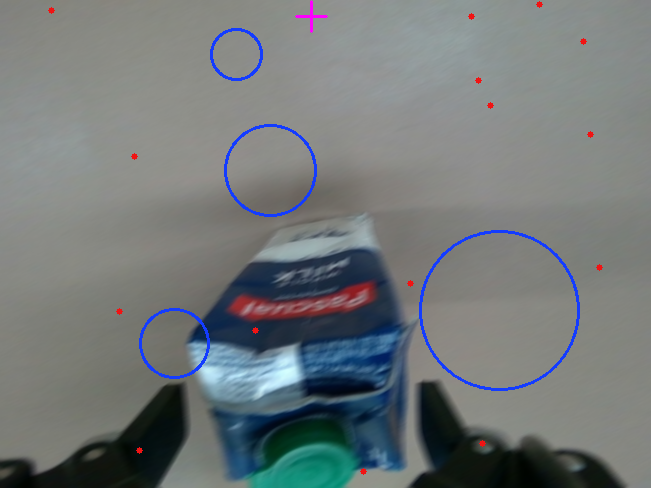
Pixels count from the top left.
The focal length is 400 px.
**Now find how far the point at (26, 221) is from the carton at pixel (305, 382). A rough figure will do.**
around 13 inches

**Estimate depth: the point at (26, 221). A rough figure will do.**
around 13 inches

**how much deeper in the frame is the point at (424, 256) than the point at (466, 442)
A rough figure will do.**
around 8 inches

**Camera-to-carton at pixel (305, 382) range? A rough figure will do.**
around 5 inches

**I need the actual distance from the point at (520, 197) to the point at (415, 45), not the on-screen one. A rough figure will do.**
around 5 inches

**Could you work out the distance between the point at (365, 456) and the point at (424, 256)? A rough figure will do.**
around 8 inches

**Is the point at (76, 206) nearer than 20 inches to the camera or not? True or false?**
true

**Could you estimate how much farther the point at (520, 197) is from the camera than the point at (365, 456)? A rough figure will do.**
around 6 inches

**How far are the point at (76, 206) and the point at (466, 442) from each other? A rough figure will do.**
around 13 inches

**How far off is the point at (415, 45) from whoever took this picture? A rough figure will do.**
around 11 inches

